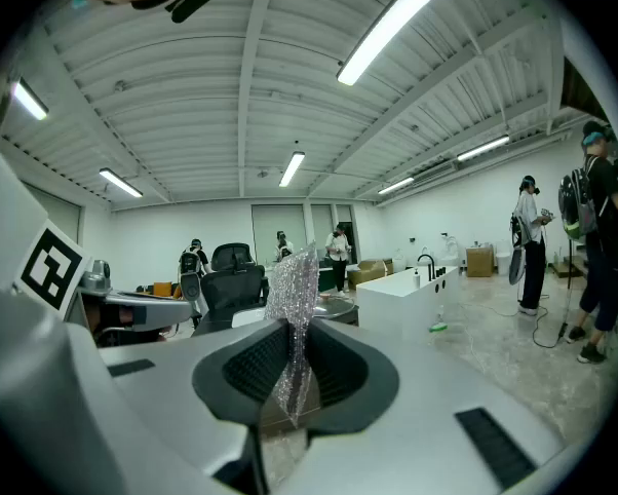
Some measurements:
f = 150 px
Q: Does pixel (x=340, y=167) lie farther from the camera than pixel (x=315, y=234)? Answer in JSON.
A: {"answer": false}
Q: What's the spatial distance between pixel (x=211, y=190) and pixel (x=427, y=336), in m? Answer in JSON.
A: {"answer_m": 4.94}
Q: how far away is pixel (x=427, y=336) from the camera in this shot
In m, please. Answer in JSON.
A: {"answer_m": 1.34}
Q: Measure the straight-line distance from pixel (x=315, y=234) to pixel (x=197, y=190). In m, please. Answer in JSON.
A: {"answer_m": 3.51}
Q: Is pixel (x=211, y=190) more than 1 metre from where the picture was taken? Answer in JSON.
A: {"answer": true}
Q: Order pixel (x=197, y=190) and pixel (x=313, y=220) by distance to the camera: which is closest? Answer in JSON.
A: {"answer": "pixel (x=197, y=190)"}
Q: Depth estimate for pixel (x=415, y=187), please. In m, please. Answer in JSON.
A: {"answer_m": 3.95}
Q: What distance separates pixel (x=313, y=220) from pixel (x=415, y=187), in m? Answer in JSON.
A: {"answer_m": 3.27}
